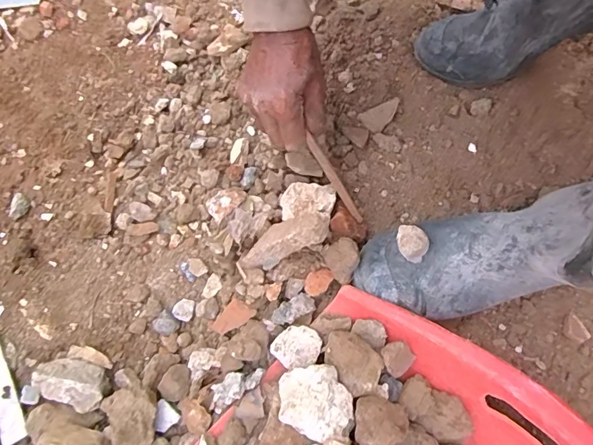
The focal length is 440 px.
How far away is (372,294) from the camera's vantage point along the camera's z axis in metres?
0.45

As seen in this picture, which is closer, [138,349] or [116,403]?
[116,403]

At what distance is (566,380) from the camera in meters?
0.46

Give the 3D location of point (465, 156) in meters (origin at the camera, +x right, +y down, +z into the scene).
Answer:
(0.211, -0.082, 0.548)

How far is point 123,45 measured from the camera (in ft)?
2.10

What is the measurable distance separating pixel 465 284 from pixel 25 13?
2.388ft

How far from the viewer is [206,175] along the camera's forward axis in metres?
0.53

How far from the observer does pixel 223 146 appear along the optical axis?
572 millimetres

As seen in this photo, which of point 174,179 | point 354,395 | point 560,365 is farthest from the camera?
point 174,179

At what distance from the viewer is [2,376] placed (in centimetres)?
48.1

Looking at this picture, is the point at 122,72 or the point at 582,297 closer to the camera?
the point at 582,297

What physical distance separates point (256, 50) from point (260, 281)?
24.2 cm

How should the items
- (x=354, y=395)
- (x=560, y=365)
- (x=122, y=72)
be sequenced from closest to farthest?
(x=354, y=395) → (x=560, y=365) → (x=122, y=72)

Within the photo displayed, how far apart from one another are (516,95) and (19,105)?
0.68m

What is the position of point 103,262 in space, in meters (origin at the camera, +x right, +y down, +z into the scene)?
(-0.235, 0.049, 0.537)

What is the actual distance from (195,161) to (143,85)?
0.15 m

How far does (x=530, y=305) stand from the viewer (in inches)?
19.39

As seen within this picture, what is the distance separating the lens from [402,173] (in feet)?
1.76

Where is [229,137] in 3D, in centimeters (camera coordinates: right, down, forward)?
(-8.8, -11.1, 57.5)

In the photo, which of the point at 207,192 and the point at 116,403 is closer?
the point at 116,403

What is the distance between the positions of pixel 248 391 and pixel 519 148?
0.44 metres

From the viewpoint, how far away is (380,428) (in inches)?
14.66

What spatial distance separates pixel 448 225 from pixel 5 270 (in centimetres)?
51.9
